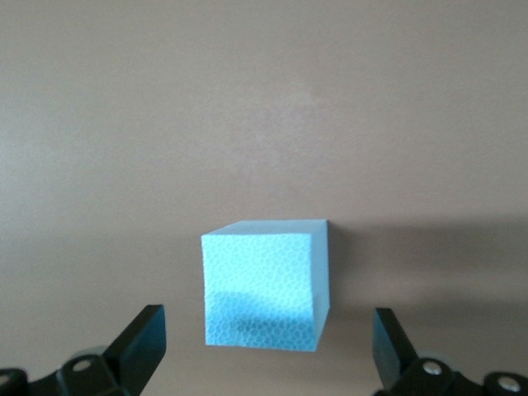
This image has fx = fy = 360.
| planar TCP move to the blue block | 0.4 centimetres left, 1.7 centimetres up |
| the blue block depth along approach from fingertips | 1.7 centimetres |
